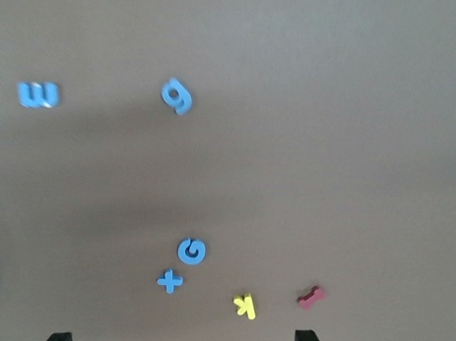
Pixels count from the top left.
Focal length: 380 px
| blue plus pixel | (170, 281) |
